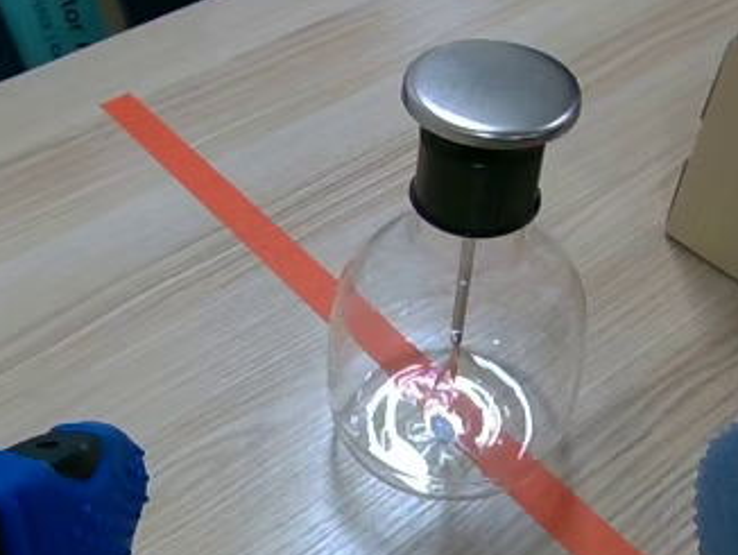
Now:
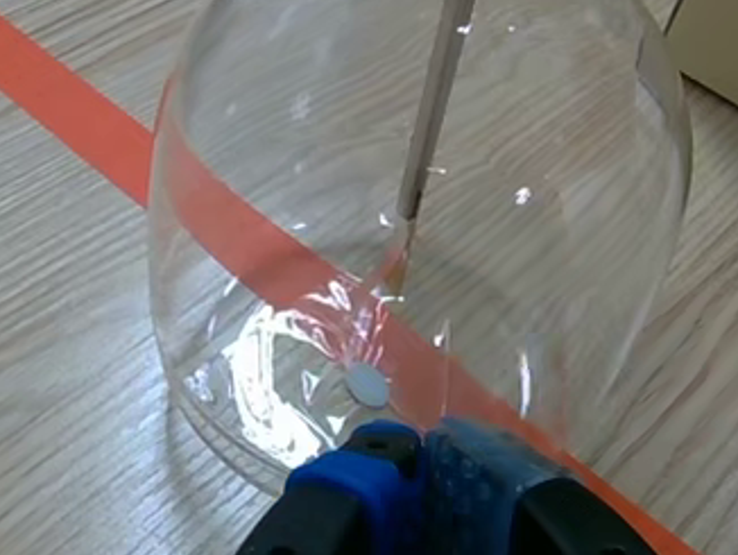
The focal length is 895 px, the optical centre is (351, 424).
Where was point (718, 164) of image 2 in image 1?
[691, 303]
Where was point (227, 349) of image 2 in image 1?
[367, 407]
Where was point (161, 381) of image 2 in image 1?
[331, 421]
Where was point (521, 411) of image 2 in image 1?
[524, 445]
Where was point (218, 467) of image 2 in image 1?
[357, 467]
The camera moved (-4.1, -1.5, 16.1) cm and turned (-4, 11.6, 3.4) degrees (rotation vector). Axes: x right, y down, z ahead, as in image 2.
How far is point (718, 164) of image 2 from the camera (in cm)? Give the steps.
In image 1: (691, 303)
Lens distortion: small
Without the rotation = (691, 303) rotated by (4, -11.6, -3.4) degrees = (490, 233)
Disparity in x = 490 - 718 = -228 px
Pixels from centre = 490 - 351 = 139 px
Depth = (focal length * move right - pixels from centre * move ahead) / disparity = (895 * (-4.1) - 139 * 16.1) / (-228) = (-3669.5 - 2237.9) / (-228) = -5907.4 / (-228) = 25.9 cm
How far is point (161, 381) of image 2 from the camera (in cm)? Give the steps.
In image 1: (331, 421)
Lens distortion: small
Without the rotation = (331, 421) rotated by (4, -11.6, -3.4) degrees = (144, 364)
Disparity in x = 144 - 161 = -17 px
Pixels from centre = 144 - 351 = -207 px
Depth = (focal length * move right - pixels from centre * move ahead) / disparity = (895 * (-4.1) - (-207) * 16.1) / (-17) = (-3669.5 - (-3332.7)) / (-17) = -336.8 / (-17) = 19.8 cm
